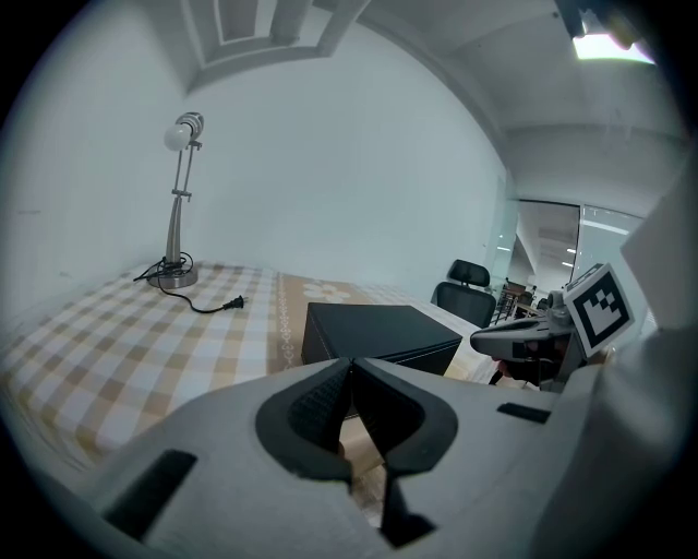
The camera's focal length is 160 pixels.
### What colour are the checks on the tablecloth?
Tan and white

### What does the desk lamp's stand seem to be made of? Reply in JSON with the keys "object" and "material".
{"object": "desk lamp stand", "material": "metal"}

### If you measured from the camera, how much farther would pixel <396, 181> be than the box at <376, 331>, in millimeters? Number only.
571

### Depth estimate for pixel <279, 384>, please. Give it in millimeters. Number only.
65

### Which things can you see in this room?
I can see a desk lamp with a cord and plug, a checked tablecloth, a dark box, an office chair, and a second gripper with a black and white marker.

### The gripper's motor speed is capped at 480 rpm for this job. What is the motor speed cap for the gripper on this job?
The gripper's motor speed is capped at 480 rpm.

